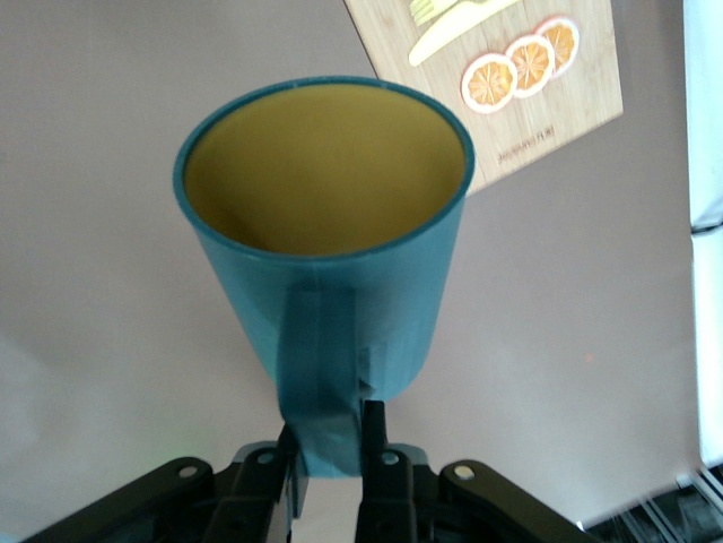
### Determine the physical width of the handle. Use a full sentence.
A gripper closing on the handle needs an opening of about 1.8 cm.

### Please compare the handle and the bamboo cutting board and say which is nearer to the camera. Use a full sentence.
Of the handle and the bamboo cutting board, the shallower in depth is the handle.

### Compute the depth of the dark teal cup in camera coordinates. Use a full sentence.
In camera coordinates, the dark teal cup has a depth of 16.8 cm.

